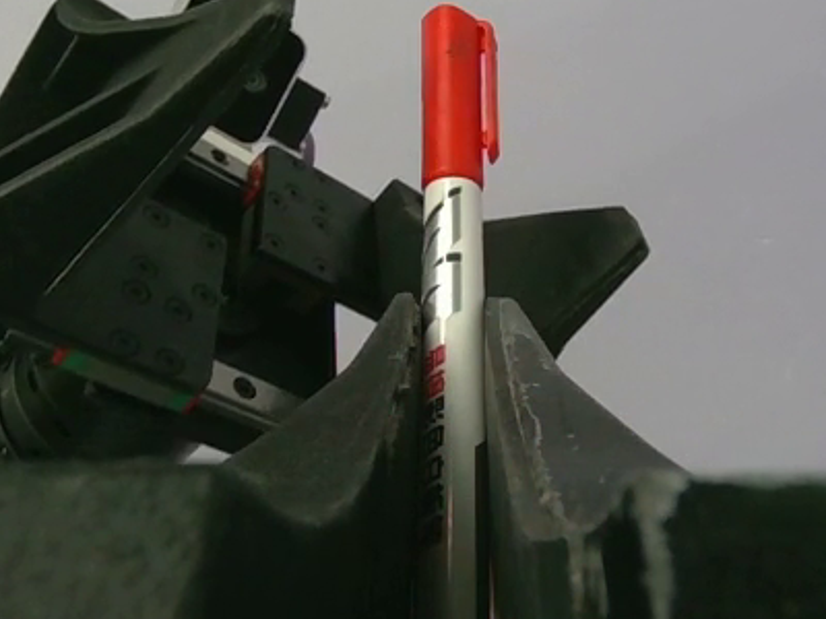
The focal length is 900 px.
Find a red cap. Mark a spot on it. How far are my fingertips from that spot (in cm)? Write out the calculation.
Where the fingertips would meet: at (458, 320), depth ≈ 14.9 cm
Red cap: at (457, 93), depth ≈ 16.0 cm
Forward = object depth - fingertip depth = 16.0 - 14.9 = 1.1 cm
Right of the fingertips ≈ 0.0 cm
Down from the fingertips ≈ -3.9 cm
Distance = √(forward² + right² + down²) = √(1.1² + 0.0² + (-3.9)²) = 4.1 cm
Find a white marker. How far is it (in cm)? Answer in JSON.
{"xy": [449, 281], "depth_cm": 13.9}
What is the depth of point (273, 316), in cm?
23.3
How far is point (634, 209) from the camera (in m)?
0.78
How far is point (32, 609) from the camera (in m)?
0.03
